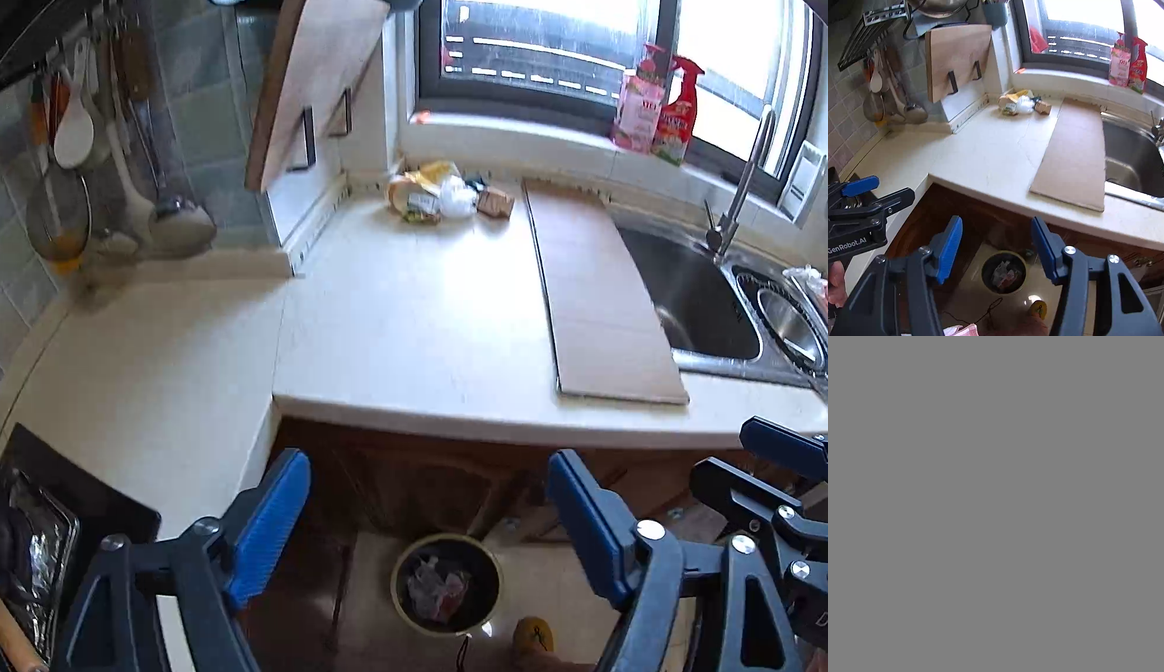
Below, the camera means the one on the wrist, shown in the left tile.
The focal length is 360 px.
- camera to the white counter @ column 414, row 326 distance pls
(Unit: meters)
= 0.43
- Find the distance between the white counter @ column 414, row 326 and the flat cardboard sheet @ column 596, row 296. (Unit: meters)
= 0.24
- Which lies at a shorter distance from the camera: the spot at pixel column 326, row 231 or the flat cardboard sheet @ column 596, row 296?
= flat cardboard sheet @ column 596, row 296
